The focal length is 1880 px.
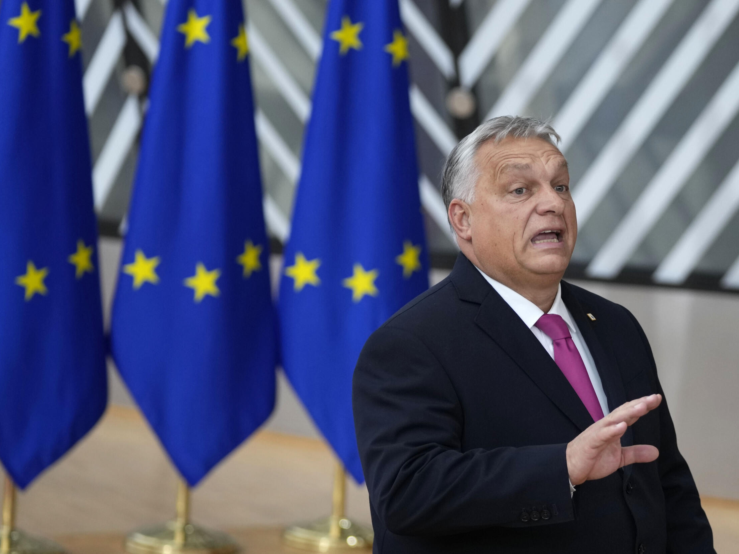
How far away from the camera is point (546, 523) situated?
9.28ft

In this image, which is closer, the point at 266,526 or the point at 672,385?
the point at 266,526

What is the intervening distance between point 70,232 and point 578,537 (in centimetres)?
460

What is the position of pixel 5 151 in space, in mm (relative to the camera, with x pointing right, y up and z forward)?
(-1374, 474, 7109)

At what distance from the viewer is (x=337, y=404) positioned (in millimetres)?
7731

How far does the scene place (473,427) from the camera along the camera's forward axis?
3.10 m

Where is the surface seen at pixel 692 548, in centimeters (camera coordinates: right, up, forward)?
(60, -50, 349)

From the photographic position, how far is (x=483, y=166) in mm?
3404

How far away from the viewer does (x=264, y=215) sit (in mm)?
8017

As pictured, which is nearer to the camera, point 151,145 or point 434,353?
point 434,353

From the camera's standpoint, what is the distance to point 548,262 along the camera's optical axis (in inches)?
129

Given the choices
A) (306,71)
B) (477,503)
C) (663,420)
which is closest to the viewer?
(477,503)

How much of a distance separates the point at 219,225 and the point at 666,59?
4236mm

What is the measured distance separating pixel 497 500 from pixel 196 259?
16.1ft

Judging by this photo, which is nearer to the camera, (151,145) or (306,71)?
(151,145)

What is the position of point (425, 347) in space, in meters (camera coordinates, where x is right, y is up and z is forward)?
(0.09, -0.12, 3.12)

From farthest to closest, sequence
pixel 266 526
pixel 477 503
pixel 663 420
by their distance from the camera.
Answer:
pixel 266 526 → pixel 663 420 → pixel 477 503

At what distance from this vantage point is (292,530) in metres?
8.49

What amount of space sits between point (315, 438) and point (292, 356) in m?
4.98

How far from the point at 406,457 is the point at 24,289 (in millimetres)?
4451

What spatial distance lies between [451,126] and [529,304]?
898cm

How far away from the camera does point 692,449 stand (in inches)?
425

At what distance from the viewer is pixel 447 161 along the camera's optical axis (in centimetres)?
362
